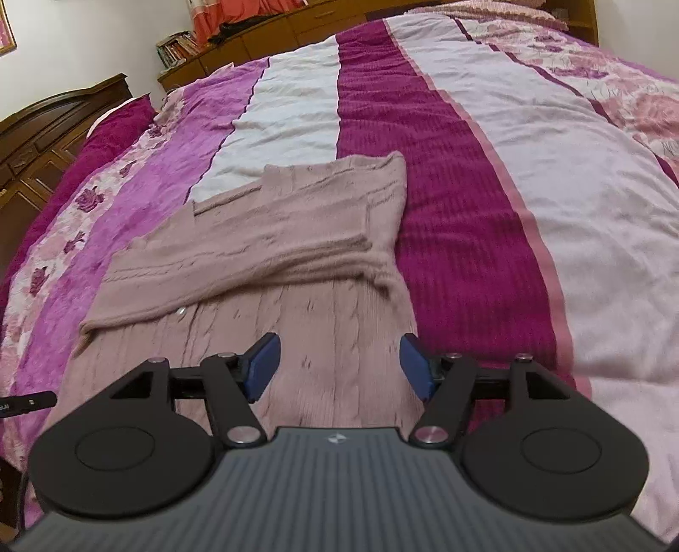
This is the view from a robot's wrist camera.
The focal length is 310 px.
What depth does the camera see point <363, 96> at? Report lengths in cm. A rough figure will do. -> 54 centimetres
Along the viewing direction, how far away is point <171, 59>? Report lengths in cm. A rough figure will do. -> 198 centimetres
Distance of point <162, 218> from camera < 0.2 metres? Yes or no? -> no
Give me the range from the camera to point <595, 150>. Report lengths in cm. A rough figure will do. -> 24 centimetres
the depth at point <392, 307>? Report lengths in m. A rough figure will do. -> 0.22 metres
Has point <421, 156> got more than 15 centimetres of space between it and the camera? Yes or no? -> yes
